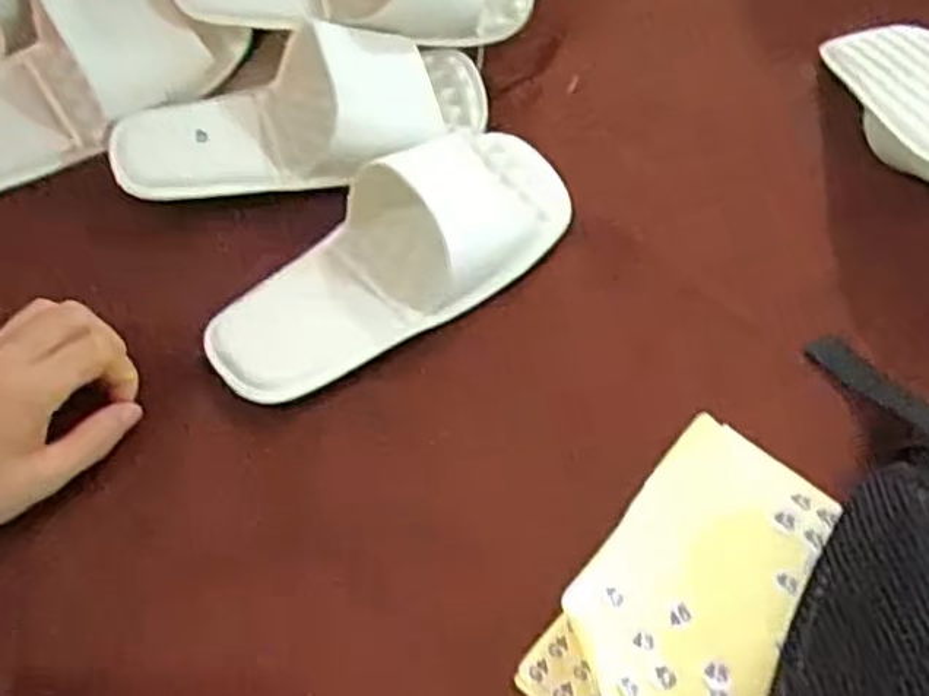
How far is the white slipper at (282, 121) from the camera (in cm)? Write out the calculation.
Edges: (123, 190), (463, 52)
Real size across the view ≈ 22.4 cm
Size in the image = sqrt((463 - 123)^2 + (190 - 52)^2) = 367 px
Focal length ≈ 880 px
Depth = focal length * real size / size in the image = 880 * 22.4 / 367 = 53.7 cm
